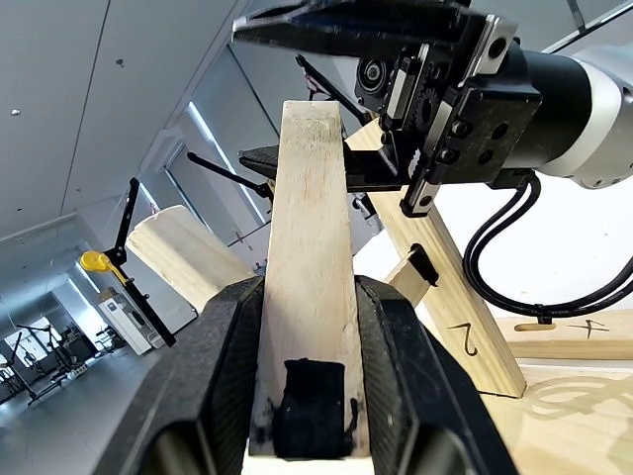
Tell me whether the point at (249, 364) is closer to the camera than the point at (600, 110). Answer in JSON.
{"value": true}
